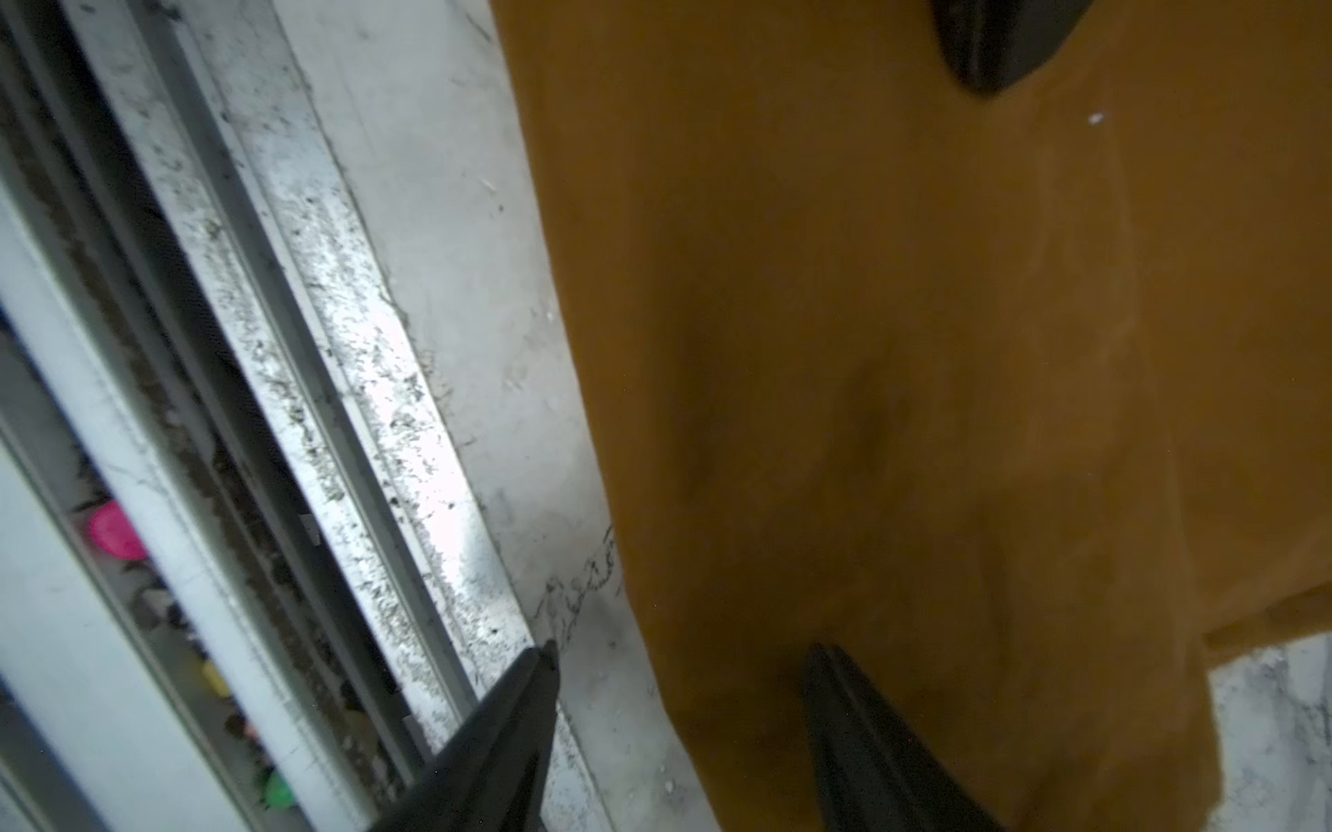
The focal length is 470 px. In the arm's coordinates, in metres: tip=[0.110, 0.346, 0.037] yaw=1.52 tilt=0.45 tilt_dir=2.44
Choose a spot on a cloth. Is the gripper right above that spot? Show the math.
Cloth: at (950, 333)
Where the gripper would land: (677, 654)
Gap right in the image: about 0.058 m
Gap up in the image: about 0.067 m
Image right, in the arm's axes = (cos(yaw), sin(yaw)) = (cos(1.52), sin(1.52)) = (0.051, 0.999)
Image up, in the arm's axes = (-sin(yaw), cos(yaw)) = (-0.999, 0.051)
Move = gap right * image right + gap up * image up = 0.058 * (0.051, 0.999) + 0.067 * (-0.999, 0.051) = (-0.064, 0.061) m
Target = tip + move = (0.110, 0.346) + (-0.064, 0.061) = (0.046, 0.407) m
Length of the move = sqrt((-0.064)^2 + 0.061^2) = 0.088 m
Lined up (within 0.02 m)? 0.088 >= 0.02, so no
